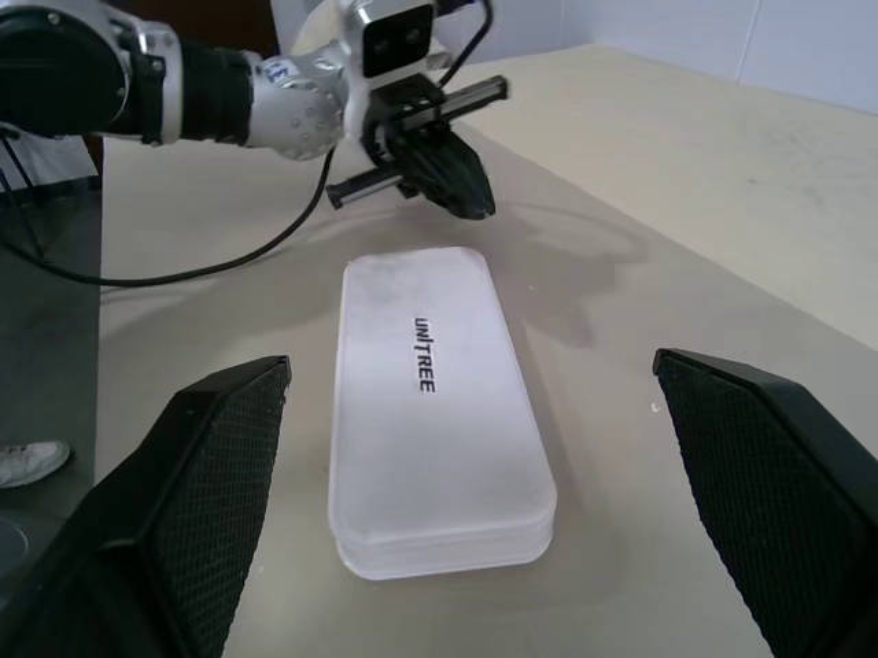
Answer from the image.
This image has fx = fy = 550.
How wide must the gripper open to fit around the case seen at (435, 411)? Roughly 8.3 cm.
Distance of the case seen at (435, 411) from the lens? Roughly 23.0 cm.
